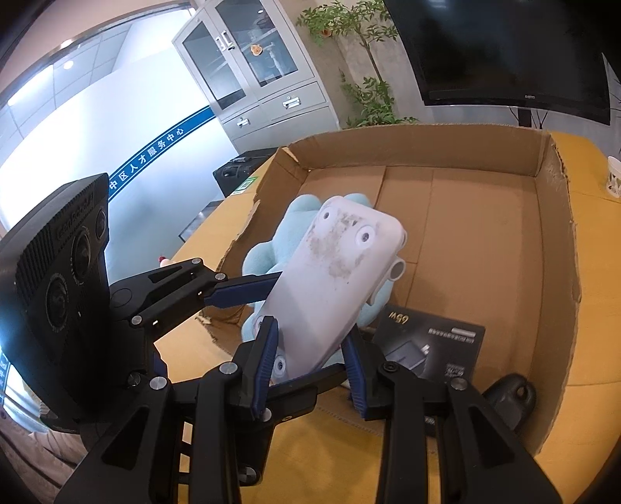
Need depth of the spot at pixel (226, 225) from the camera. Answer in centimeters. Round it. 68 cm.
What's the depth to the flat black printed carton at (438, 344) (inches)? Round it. 7 in.
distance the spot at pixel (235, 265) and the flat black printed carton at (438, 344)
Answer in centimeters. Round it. 31 cm.
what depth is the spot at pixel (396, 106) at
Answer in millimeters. 1061 mm.
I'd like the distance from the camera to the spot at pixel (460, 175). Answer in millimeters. 280 mm.
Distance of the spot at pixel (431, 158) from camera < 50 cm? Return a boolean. True
